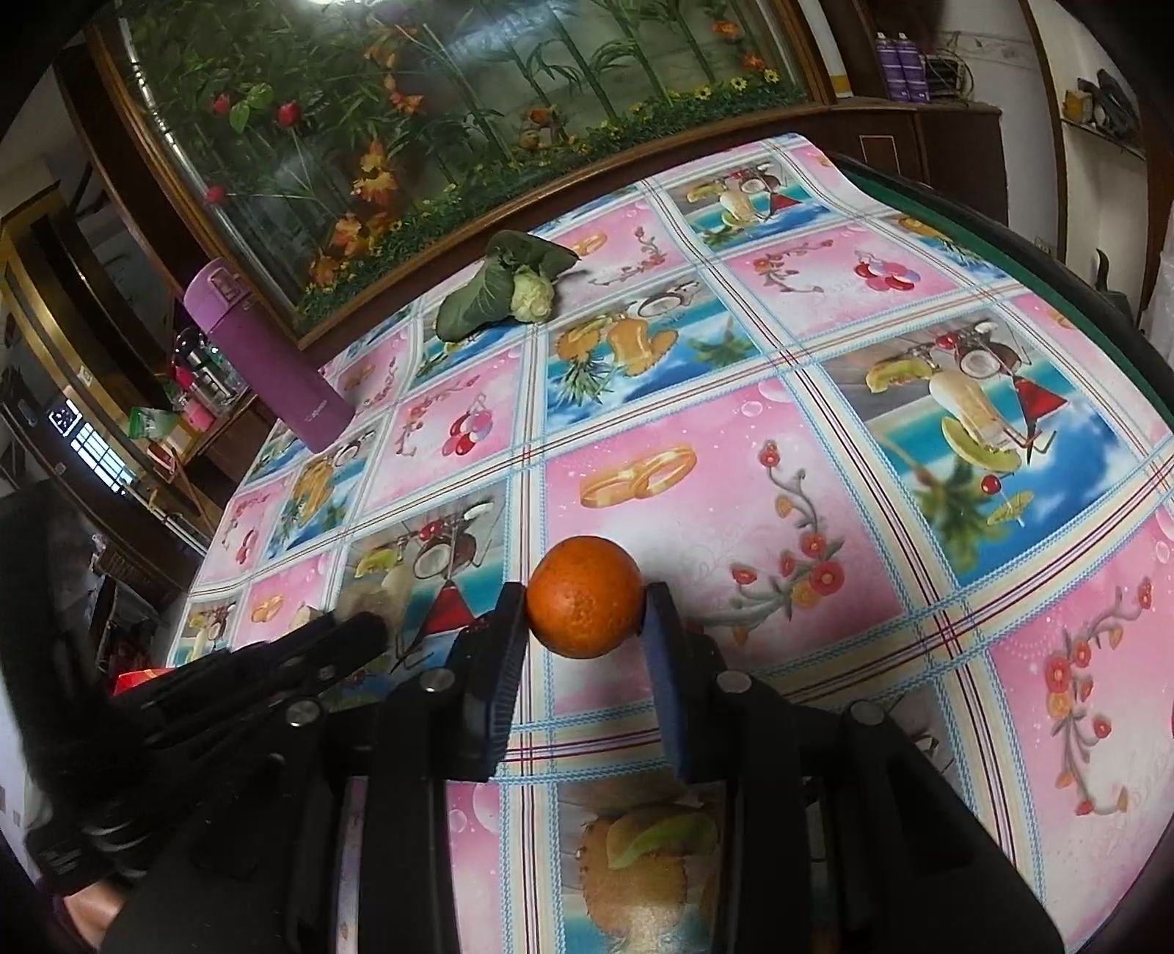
Query: Image-space vertical direction needed to move the purple flask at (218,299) onto the orange at (585,594): up or down?
Result: down
Query: Using the purple flask as the anchor, say whether the orange at (585,594) is right or left of it in the image.
Result: right
Query: Do you think the orange at (585,594) is too wide for the gripper fingers if they open to 0.01 m?
Result: yes
Query: The orange at (585,594) is staying where it is; to get the purple flask there, must it go farther from the camera or closer to it?
Result: closer
